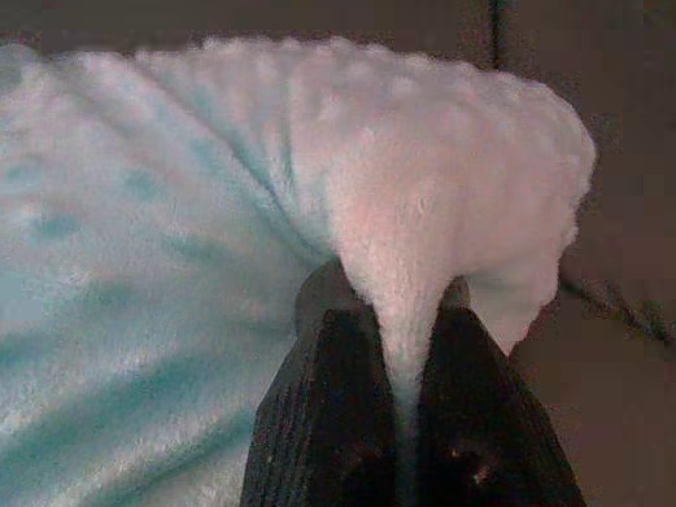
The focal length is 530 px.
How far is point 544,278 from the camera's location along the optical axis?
0.13 meters

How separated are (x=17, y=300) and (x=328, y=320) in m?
0.05

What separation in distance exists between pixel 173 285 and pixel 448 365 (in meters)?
0.05

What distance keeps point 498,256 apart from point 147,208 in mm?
72

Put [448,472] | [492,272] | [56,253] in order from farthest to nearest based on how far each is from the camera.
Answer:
[492,272] > [56,253] > [448,472]

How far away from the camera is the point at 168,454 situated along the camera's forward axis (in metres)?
0.08

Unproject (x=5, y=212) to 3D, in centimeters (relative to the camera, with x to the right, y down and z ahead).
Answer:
(-6.0, -0.7, 9.2)

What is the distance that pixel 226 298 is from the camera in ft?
0.32

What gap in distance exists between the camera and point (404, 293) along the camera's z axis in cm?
7.1

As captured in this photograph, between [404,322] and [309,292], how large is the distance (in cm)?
2.1

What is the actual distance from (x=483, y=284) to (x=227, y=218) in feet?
0.19

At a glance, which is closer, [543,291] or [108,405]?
[108,405]

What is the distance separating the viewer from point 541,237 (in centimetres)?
12.2

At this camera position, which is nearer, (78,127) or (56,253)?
(56,253)

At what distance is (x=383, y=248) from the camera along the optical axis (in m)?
0.07

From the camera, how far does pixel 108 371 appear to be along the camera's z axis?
0.267 ft

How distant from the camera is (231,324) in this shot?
9.6 centimetres

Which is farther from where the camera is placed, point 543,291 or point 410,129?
point 543,291

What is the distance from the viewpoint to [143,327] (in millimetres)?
87

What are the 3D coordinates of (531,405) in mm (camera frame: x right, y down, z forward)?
(25, 19, 67)

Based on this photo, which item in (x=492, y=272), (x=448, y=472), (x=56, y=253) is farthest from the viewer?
(x=492, y=272)

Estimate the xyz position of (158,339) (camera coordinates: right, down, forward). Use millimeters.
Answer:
(-30, 14, 87)
